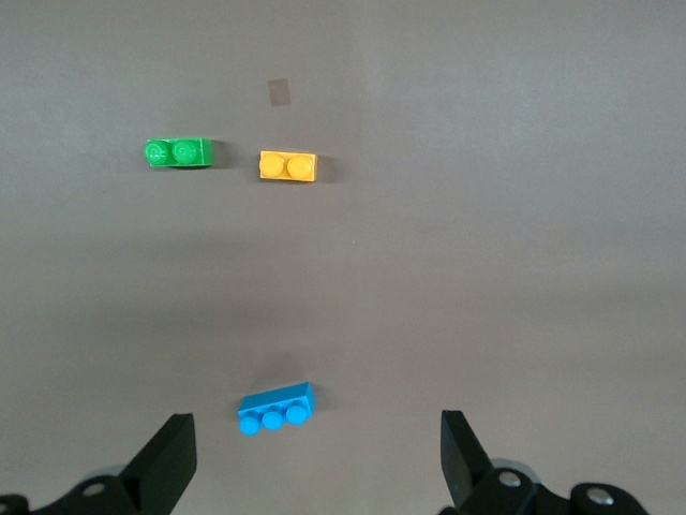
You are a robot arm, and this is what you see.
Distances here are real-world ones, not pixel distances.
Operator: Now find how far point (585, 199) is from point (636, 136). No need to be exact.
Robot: 92mm.
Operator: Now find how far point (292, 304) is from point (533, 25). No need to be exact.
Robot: 444mm.
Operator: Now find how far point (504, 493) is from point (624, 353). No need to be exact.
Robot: 584mm.
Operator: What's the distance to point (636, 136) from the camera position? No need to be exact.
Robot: 503mm.
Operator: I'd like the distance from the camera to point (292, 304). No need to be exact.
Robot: 553mm.
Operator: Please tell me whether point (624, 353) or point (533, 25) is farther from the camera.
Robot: Point (624, 353).
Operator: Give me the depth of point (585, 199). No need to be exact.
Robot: 520mm.
